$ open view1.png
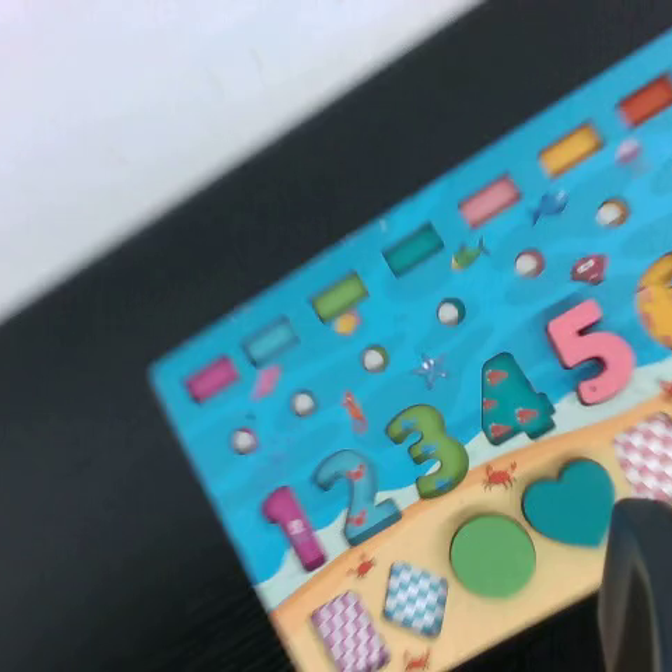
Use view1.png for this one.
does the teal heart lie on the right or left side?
right
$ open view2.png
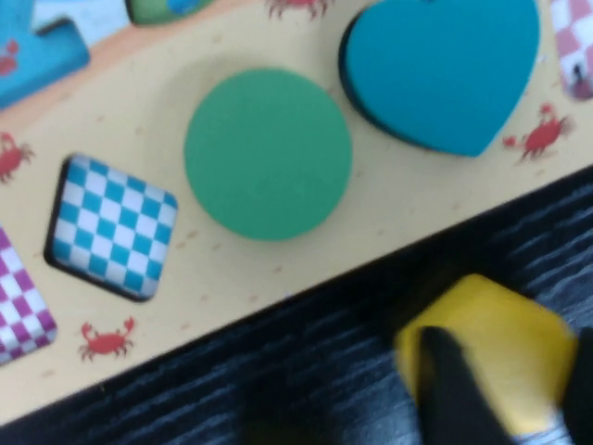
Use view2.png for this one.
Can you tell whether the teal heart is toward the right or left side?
right
